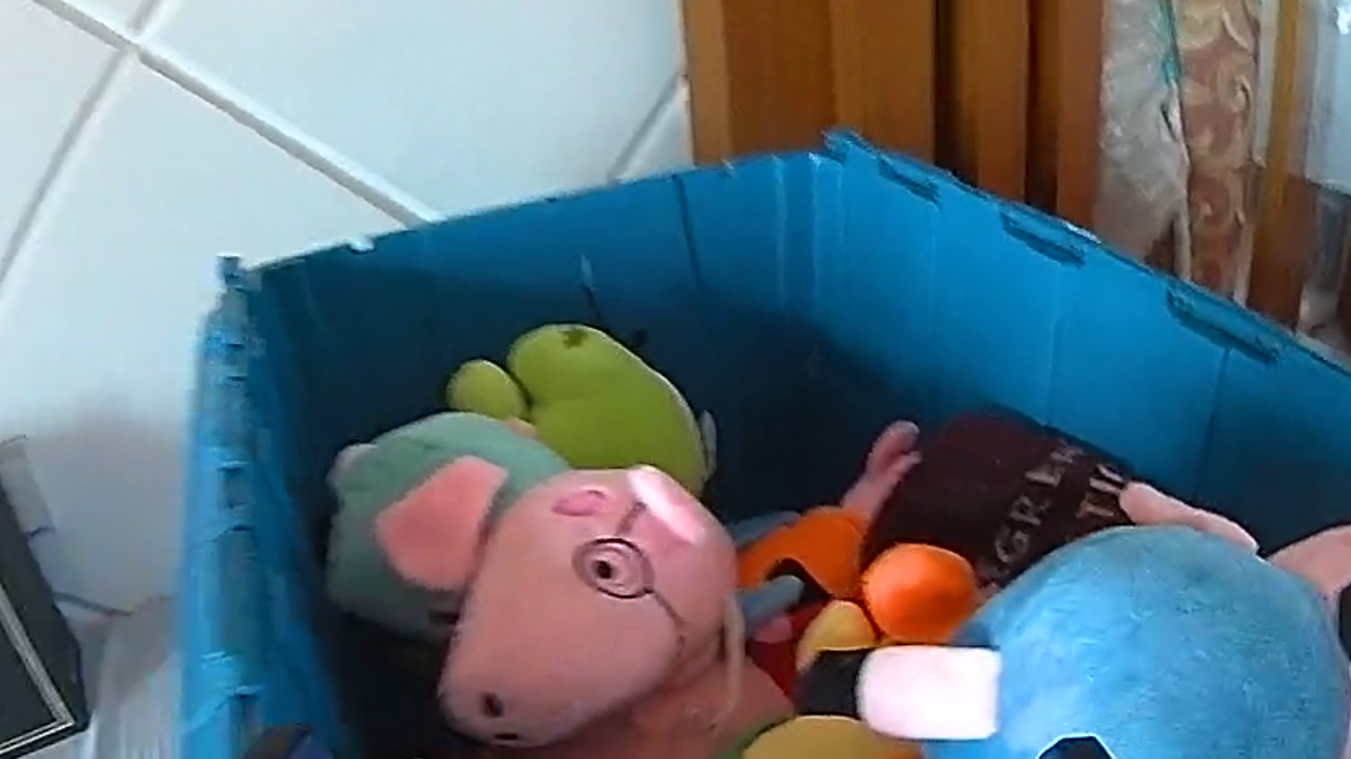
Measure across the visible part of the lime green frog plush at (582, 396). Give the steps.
True size ≈ 11.9 cm
Edges: (508, 359), (709, 461)
Size in pixels = √((709 − 508)² + (461 − 359)²) = 225 px
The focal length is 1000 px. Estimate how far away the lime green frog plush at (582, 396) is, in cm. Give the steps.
Distance from the camera = focal length × true size / size in pixels = 1000 × 11.9 / 225 = 52.9 cm
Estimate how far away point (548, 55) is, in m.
0.780
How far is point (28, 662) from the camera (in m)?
0.582
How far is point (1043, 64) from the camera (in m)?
0.920
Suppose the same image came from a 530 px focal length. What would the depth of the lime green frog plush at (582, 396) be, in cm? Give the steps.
Distance from the camera = focal length × true size / size in pixels = 530 × 11.9 / 225 = 28.0 cm
